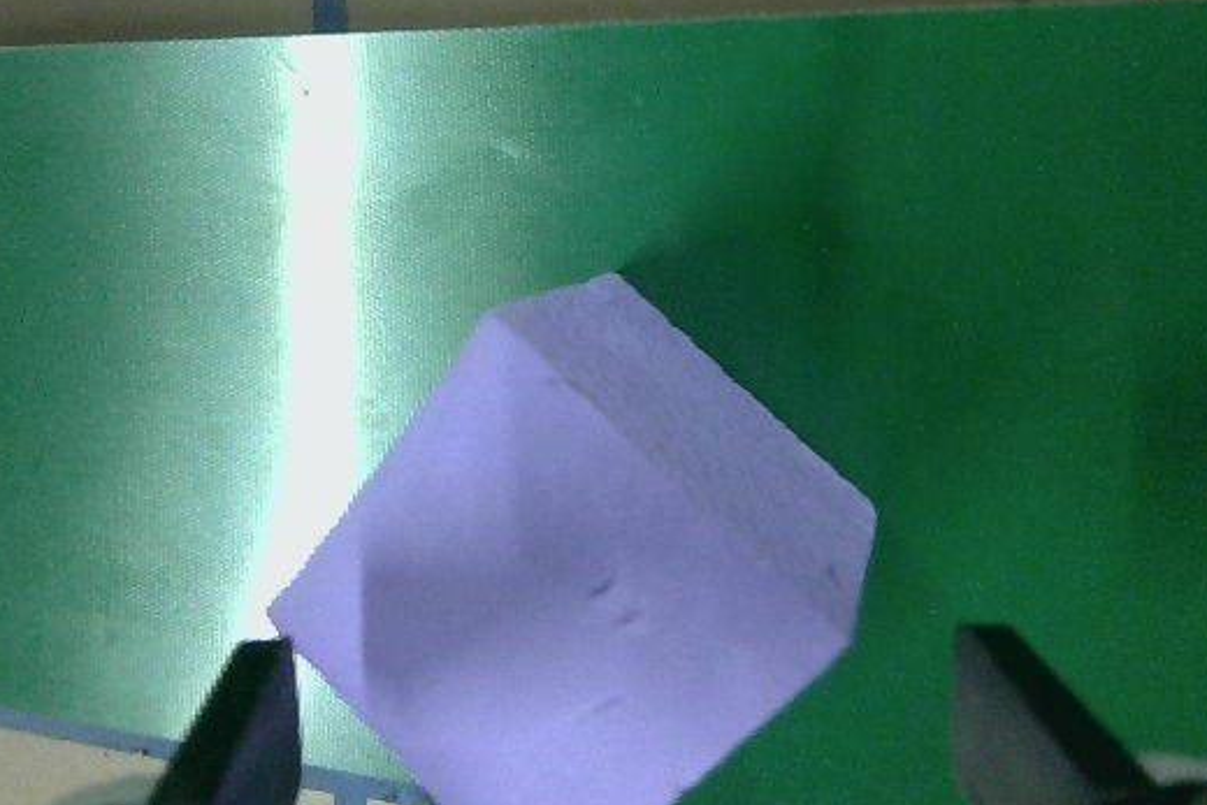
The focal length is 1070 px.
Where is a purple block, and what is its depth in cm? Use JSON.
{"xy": [593, 569], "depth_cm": 13.1}
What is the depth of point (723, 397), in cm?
17.3
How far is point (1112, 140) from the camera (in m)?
0.166
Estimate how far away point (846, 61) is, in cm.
17.6
